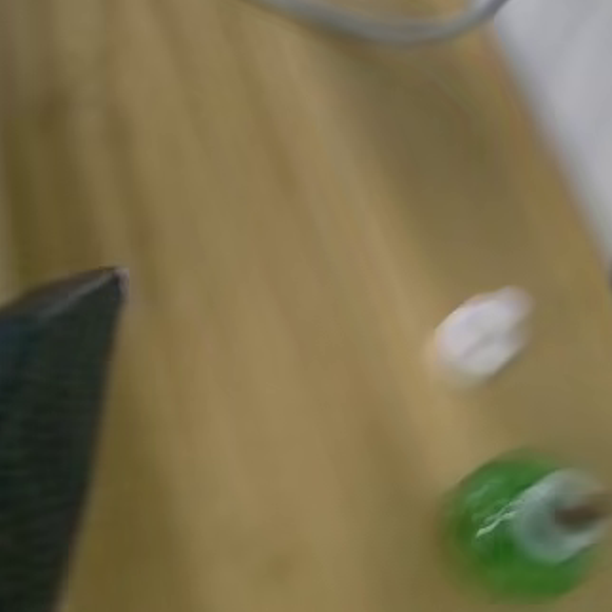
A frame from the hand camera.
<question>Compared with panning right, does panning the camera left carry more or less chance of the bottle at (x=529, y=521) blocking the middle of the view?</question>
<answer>less</answer>
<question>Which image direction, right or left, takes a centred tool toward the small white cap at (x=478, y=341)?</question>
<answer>right</answer>
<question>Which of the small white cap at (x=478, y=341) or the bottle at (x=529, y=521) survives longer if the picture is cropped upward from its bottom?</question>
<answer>the small white cap</answer>
